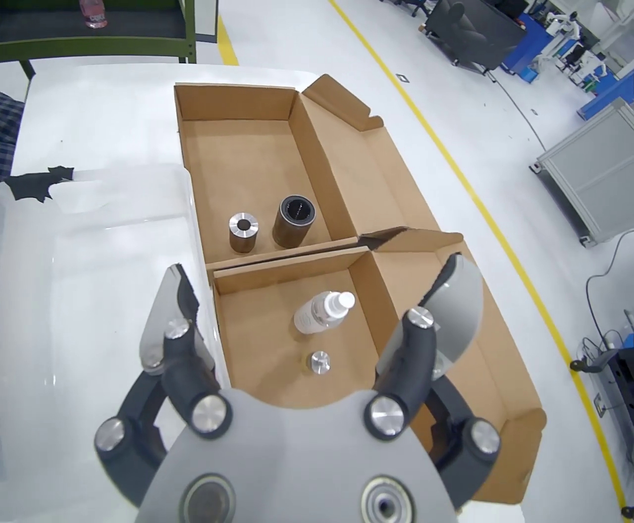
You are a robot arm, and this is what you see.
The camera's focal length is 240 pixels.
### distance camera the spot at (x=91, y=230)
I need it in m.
0.312

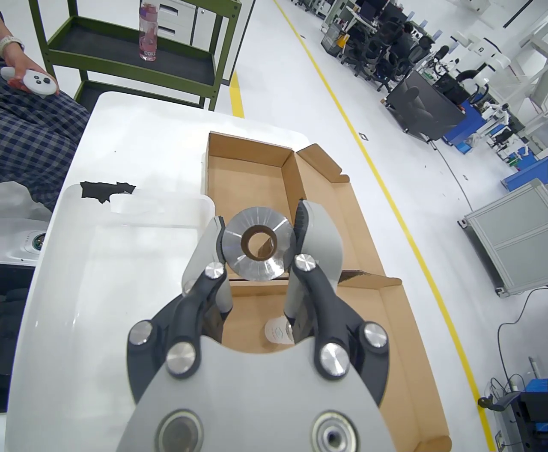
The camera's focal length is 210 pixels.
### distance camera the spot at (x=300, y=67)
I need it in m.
2.725

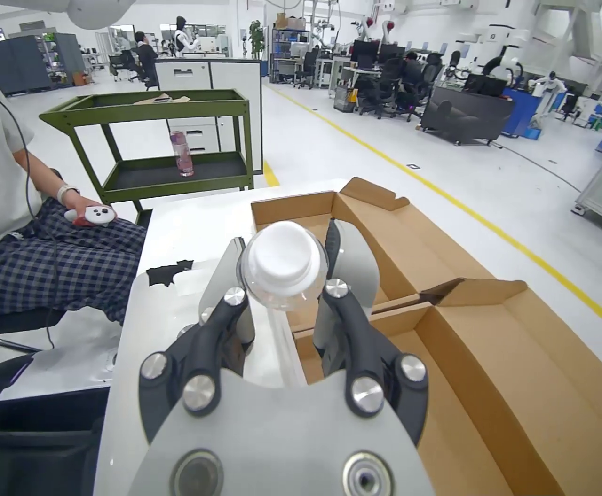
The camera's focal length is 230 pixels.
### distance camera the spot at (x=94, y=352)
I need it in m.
0.546

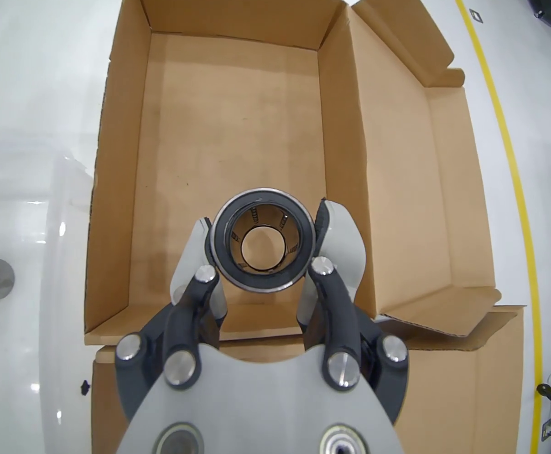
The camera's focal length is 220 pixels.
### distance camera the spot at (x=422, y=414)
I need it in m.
0.192

